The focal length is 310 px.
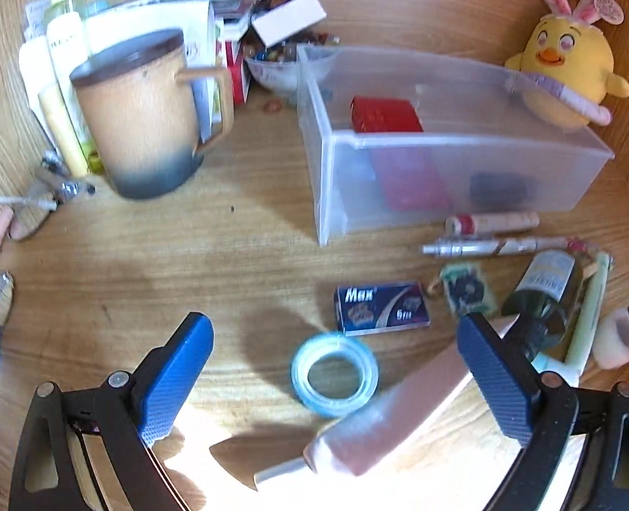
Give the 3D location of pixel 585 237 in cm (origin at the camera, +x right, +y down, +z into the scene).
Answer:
(24.3, -1.0, 19.3)

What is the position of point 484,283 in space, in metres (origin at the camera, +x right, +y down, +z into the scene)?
(0.098, 0.018, 0.158)

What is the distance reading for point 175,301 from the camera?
16.6cm

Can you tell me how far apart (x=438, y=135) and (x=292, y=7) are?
0.741 ft

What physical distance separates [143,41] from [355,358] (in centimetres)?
23.7

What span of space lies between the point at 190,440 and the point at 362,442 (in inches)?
3.25

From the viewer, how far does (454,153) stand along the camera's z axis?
0.144 m

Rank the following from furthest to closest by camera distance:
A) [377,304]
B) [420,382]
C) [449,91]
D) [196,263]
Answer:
1. [449,91]
2. [196,263]
3. [377,304]
4. [420,382]

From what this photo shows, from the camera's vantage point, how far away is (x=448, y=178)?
16.2cm

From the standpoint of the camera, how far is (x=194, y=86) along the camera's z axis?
0.211 m

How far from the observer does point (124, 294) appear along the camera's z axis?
0.168 meters

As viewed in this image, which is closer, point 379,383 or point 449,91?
point 379,383

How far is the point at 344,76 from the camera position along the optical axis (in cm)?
24.5

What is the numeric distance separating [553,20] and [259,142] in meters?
0.427

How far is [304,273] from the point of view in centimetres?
17.9

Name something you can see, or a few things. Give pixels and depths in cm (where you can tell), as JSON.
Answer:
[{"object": "yellow chick plush", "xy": [568, 69], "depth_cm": 22.4}, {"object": "pale tape roll", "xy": [617, 338]}, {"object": "dark green bottle", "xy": [543, 291], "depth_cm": 12.0}, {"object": "small blue box", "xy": [381, 307], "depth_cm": 15.8}, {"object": "pink tube", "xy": [385, 430], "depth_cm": 11.1}, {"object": "tan mug", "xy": [142, 113], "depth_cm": 15.6}]

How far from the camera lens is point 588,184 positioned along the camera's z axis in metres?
0.183

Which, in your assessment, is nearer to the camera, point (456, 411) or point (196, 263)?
point (456, 411)
